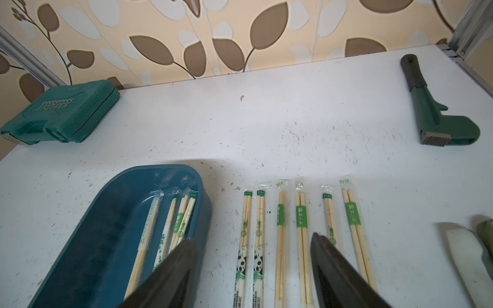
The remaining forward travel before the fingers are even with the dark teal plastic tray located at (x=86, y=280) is 7 cm.
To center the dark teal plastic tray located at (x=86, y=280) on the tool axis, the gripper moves 22 cm to the left and 15 cm down.
